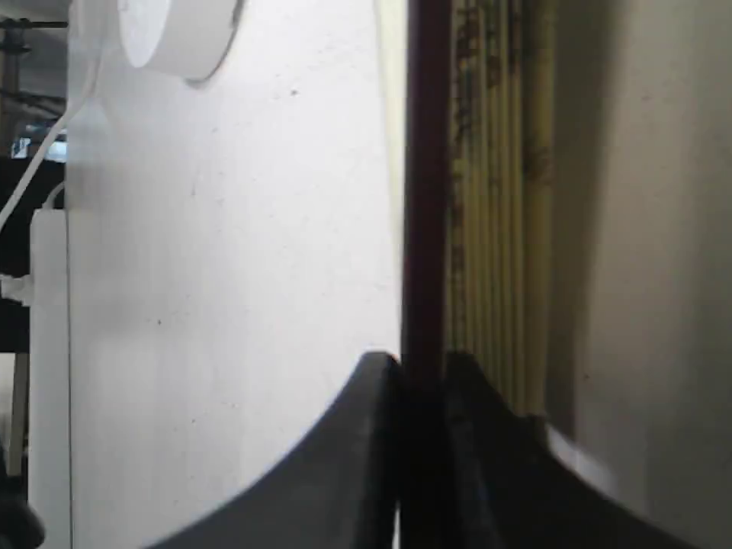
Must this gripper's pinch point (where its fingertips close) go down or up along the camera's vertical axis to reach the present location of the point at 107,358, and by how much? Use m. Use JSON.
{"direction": "down", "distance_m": 0.045}

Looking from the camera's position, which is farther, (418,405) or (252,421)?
(252,421)

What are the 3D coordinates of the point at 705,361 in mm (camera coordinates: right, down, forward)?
(57, 15, 114)

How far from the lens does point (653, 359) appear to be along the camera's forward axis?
12.3 centimetres

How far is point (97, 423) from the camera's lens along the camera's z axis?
61.4cm

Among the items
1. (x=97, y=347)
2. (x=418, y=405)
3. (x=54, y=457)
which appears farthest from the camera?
(x=54, y=457)

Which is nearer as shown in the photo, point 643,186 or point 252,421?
point 643,186

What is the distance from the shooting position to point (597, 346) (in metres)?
0.134

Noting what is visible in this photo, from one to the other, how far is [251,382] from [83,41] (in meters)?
0.590

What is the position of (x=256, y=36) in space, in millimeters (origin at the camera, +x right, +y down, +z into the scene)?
(-48, -105, 305)

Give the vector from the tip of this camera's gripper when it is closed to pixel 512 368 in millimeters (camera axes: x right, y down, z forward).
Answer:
(21, -4, 18)

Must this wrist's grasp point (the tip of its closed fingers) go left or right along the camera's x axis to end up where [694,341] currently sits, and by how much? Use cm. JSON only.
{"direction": "right", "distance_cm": 4.7}

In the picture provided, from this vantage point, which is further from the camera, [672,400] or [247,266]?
[247,266]

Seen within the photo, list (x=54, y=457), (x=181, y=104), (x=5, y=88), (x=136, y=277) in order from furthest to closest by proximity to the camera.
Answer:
(x=5, y=88)
(x=54, y=457)
(x=136, y=277)
(x=181, y=104)

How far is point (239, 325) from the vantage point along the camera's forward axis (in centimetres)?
31.9

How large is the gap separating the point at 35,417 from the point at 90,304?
0.158 metres

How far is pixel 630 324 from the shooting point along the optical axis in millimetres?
127

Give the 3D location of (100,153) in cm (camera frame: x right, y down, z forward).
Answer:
(-24.0, -11.0, 64.7)

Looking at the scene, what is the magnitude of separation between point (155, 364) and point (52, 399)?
0.359m

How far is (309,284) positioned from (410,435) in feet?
0.503

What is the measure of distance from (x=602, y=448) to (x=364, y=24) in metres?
0.150

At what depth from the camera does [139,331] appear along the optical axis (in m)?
0.493

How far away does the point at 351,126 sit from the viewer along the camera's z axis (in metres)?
0.227

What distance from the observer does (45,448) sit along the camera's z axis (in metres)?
0.740

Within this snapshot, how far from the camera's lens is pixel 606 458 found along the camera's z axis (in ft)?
0.436

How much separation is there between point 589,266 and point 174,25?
0.827 feet

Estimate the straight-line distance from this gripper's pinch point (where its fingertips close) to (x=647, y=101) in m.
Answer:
0.069
